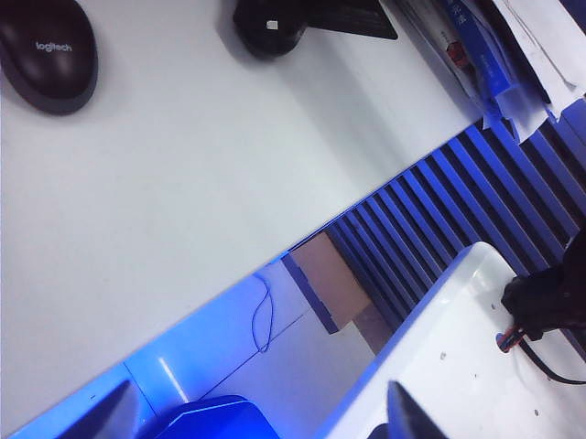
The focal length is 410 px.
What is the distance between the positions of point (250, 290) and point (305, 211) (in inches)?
31.37

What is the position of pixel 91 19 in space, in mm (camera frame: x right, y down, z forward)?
(-163, -157, 324)

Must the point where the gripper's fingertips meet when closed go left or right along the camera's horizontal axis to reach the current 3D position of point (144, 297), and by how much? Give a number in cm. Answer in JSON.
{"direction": "left", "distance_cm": 8.8}

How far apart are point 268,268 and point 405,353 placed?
0.841m

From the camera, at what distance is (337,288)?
4.047 feet

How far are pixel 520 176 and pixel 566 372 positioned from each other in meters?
0.526

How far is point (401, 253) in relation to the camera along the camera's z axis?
1.154 metres

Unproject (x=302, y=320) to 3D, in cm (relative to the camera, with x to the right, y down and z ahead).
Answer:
(0.5, 28.1, 116.7)

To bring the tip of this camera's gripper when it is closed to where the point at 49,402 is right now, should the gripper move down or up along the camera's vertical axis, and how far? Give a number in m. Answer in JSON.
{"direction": "down", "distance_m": 0.056}

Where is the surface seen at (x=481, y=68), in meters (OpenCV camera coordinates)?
(0.256, -0.217, 0.594)

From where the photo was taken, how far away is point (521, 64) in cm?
56.7

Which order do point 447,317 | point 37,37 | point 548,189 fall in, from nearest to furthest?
point 37,37 → point 447,317 → point 548,189

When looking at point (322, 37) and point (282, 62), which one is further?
point (322, 37)

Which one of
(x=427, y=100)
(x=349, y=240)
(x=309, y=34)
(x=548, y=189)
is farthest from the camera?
(x=349, y=240)

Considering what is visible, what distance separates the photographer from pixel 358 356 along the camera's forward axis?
3.993 ft

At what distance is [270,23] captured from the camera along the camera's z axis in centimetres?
38.3

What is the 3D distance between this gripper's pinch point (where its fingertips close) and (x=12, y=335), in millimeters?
187

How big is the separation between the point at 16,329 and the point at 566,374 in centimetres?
52.0

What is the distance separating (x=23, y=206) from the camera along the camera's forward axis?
9.62 inches

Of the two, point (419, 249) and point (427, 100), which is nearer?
point (427, 100)

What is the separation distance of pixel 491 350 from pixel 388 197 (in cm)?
71.7

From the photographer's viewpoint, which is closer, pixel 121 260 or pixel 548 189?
pixel 121 260

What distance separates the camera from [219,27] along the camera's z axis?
0.399 meters

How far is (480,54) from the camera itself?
59.0 centimetres

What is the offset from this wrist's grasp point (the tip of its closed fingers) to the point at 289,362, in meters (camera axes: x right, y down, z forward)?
(-0.020, 0.337, 1.003)

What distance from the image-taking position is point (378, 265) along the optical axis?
1229mm

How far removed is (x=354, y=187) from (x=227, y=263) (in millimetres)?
165
